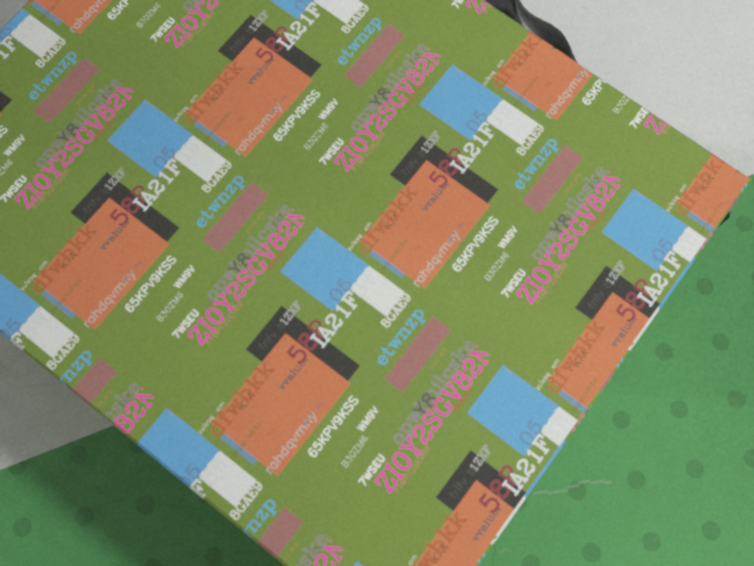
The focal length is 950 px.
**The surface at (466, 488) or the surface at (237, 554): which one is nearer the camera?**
the surface at (466, 488)

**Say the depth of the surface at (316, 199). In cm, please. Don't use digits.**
twenty-eight centimetres

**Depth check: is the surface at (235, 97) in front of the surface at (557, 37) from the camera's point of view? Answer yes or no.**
yes

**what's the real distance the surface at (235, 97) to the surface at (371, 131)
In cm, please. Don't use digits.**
four centimetres

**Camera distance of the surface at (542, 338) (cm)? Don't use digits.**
twenty-seven centimetres

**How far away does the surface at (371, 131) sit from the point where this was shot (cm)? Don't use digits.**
twenty-eight centimetres

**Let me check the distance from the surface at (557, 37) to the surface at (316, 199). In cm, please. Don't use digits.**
twelve centimetres

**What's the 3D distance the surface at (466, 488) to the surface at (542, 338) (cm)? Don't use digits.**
five centimetres

